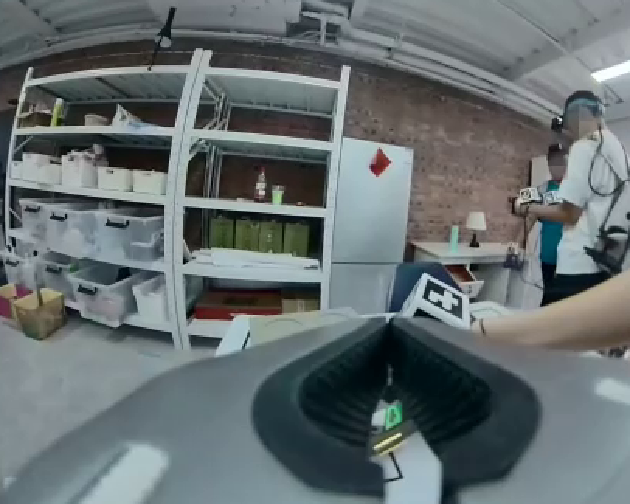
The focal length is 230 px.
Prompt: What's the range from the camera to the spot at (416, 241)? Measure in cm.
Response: Approximately 227.3 cm.

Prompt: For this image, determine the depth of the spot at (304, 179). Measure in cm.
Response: 203.5 cm from the camera.

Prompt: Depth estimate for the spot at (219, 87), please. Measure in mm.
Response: Roughly 1506 mm from the viewpoint.

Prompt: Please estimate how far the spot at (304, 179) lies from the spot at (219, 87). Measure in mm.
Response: I get 1016 mm.

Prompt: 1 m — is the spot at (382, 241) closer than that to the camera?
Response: nope

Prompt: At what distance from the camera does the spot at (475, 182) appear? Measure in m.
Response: I'd say 2.124 m.

